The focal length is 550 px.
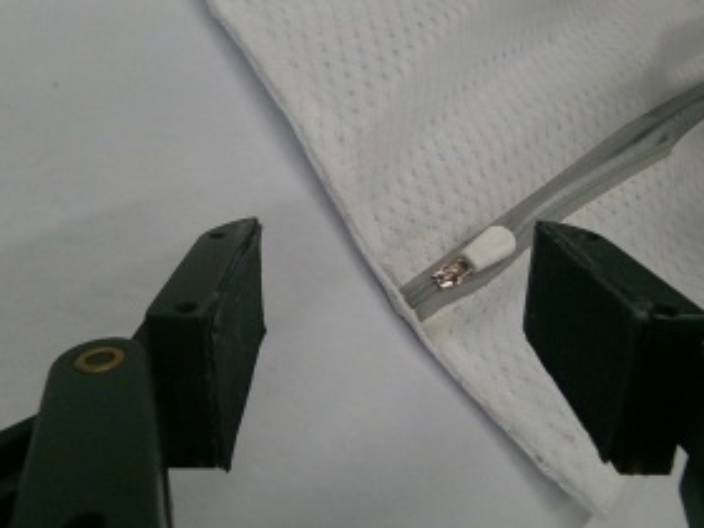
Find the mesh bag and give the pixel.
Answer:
(511, 66)

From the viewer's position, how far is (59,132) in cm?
14.2

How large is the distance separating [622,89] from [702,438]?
0.212 meters

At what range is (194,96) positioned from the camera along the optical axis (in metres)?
0.161

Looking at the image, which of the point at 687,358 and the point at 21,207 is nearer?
the point at 687,358

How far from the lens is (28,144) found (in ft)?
0.452

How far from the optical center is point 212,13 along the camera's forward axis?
172 millimetres

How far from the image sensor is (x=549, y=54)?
23.3 centimetres

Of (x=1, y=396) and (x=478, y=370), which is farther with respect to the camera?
(x=478, y=370)

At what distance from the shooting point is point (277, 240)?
0.157m

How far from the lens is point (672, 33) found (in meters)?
0.276

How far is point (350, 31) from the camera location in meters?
0.188

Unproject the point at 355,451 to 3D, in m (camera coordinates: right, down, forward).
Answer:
(0.001, 0.049, 0.144)

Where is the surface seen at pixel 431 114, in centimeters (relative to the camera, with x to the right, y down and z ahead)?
(2.8, -5.3, 19.2)

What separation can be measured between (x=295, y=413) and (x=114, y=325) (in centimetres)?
5.0

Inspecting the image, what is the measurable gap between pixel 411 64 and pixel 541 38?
0.255 feet

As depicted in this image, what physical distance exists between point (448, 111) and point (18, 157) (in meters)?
0.137

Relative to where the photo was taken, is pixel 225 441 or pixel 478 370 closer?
pixel 225 441
